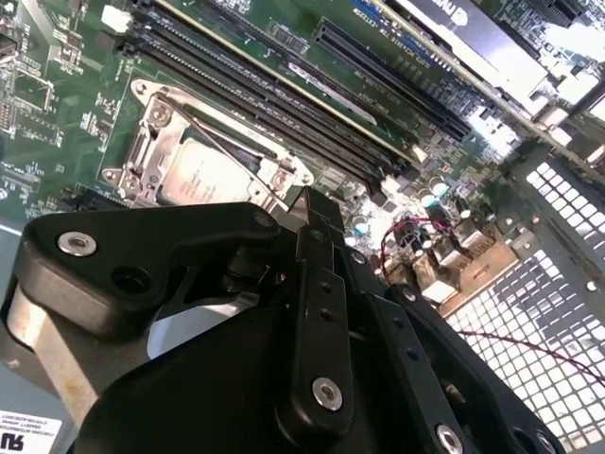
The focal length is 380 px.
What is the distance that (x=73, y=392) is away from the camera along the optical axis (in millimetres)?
62

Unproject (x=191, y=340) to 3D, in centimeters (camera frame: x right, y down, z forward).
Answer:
(-2.1, 2.2, 7.1)

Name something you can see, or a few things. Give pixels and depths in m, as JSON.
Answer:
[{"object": "cpu", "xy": [210, 181], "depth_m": 0.202}]

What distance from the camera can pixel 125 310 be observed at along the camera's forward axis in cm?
6.4

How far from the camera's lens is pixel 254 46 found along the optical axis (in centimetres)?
16.6

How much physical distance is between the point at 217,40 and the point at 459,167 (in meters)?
0.141

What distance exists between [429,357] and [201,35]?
15.5cm

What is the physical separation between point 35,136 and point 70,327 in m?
0.174

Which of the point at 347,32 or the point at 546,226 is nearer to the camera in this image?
the point at 347,32

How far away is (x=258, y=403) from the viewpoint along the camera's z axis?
0.211ft

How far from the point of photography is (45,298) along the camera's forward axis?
6.5 cm

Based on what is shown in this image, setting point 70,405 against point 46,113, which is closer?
point 70,405

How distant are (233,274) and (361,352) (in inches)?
1.65

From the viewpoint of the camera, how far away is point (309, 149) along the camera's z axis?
198mm

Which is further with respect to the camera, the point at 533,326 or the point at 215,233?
the point at 533,326

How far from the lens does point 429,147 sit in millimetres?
199

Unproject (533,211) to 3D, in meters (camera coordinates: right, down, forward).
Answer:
(0.123, -0.008, 0.197)

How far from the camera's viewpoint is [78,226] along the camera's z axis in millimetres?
73
